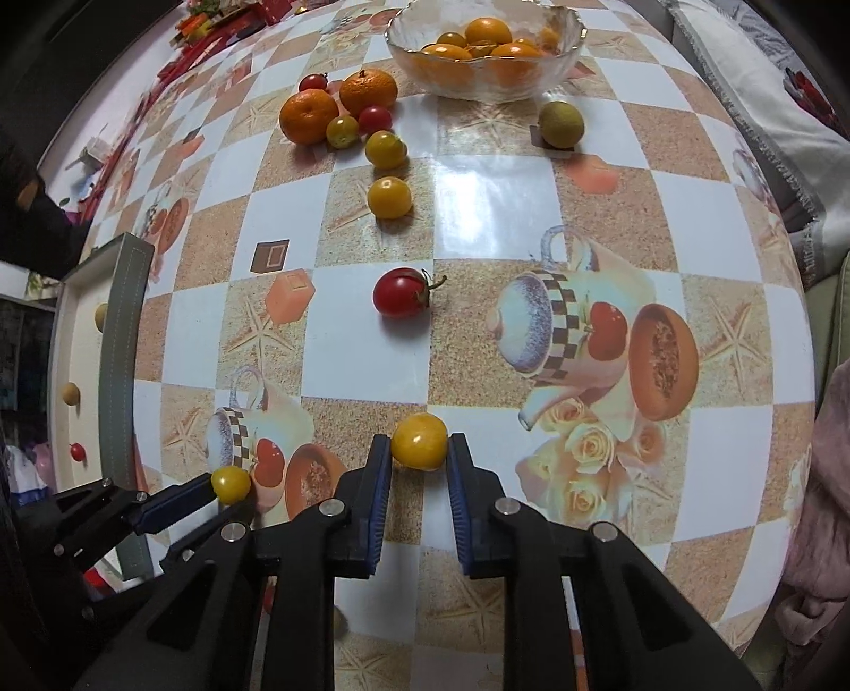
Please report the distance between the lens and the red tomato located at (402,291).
12.8 cm
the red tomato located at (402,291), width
2.3 cm
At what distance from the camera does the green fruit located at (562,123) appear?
12.0 cm
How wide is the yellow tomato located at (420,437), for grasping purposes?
2.0 cm
